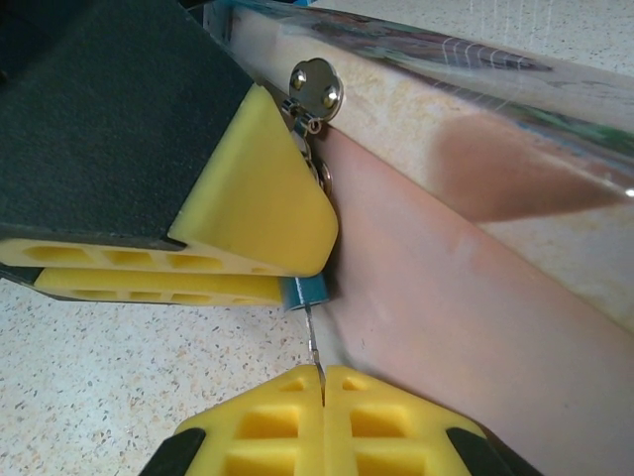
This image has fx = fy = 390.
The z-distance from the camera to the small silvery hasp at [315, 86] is 4 inches.
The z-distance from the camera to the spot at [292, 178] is 3 inches.
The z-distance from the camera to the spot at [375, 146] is 3 inches.
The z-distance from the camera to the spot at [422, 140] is 3 inches.
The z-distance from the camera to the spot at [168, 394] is 8 inches.
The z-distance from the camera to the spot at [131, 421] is 8 inches.
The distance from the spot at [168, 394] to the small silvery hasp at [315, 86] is 8 inches.
